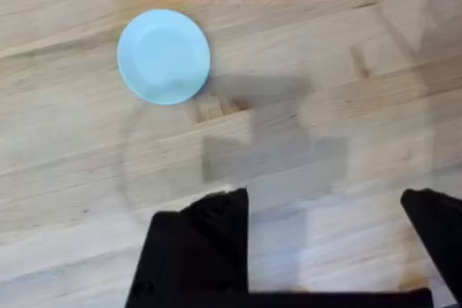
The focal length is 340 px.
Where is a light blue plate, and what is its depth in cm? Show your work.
Pixel: (163, 55)
Edge pixels: (116, 57), (210, 57)
Size in pixels = 210 - 116 = 94 px
Actual size ≈ 11.6 cm
Distance = focal length * actual size / size in pixels = 340 * 11.6 / 94 = 42.0 cm
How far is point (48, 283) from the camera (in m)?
0.47
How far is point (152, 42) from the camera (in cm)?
42.8
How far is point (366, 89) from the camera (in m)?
0.46
